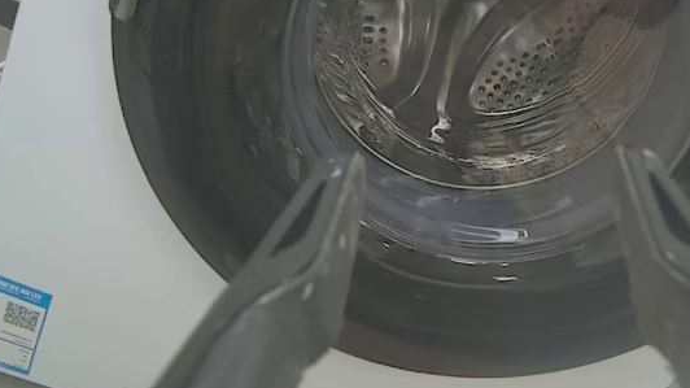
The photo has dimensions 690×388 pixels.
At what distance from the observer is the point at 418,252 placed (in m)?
0.52

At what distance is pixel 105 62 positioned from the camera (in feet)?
1.55

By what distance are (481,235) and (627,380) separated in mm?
213

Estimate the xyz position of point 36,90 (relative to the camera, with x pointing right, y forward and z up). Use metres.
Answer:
(-0.210, 0.494, 0.074)

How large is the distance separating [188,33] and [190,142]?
0.255ft

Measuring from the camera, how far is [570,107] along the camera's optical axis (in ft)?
1.62

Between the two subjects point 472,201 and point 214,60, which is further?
point 472,201

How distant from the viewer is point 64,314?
0.61 m

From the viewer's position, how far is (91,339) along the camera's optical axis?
0.62m

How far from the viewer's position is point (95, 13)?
0.45 m

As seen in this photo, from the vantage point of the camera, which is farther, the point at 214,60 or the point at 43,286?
the point at 43,286

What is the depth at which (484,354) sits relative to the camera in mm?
523

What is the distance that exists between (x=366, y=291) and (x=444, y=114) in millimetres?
154

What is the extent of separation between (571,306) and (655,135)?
154mm

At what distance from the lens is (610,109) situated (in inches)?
18.84

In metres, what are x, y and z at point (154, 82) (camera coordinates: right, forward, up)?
(-0.120, 0.442, 0.073)

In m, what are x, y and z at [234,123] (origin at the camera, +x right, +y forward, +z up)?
(-0.075, 0.472, 0.050)

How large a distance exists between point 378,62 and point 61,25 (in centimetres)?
21.4

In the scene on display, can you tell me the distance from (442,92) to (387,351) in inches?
8.42

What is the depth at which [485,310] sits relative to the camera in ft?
1.68
